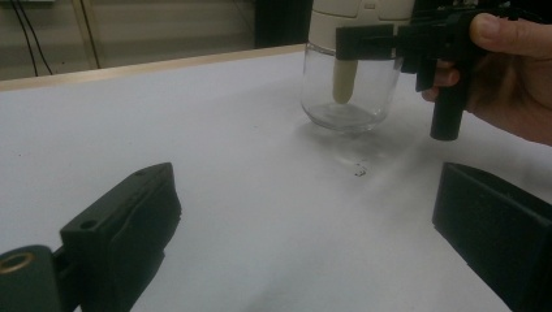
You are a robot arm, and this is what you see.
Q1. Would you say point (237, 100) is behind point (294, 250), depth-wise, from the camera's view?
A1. Yes

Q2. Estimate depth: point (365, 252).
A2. 18.3cm

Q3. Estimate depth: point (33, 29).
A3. 105.1cm

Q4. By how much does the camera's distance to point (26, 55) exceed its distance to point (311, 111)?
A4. 79.2cm

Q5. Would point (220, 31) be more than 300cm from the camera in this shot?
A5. No

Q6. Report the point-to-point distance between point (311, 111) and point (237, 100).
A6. 11.8cm

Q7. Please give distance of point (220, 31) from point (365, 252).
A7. 166.8cm

